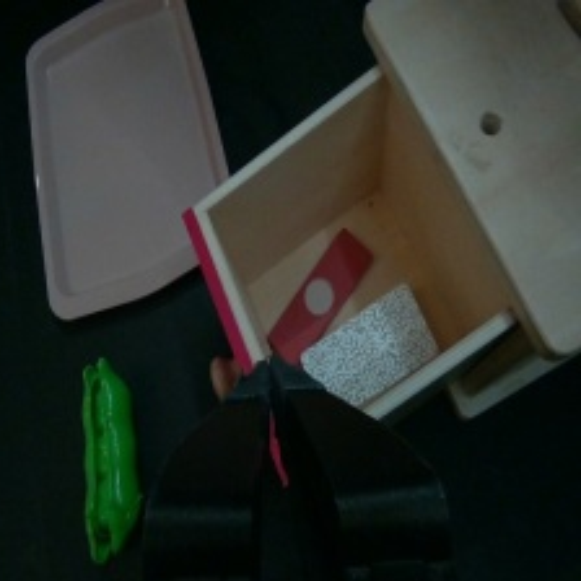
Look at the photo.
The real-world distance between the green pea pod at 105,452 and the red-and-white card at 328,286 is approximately 15.9 centimeters.
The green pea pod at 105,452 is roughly 3.0 centimeters across.
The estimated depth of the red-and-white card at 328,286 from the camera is 26.6 centimeters.
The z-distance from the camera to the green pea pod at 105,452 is 24.3 centimeters.
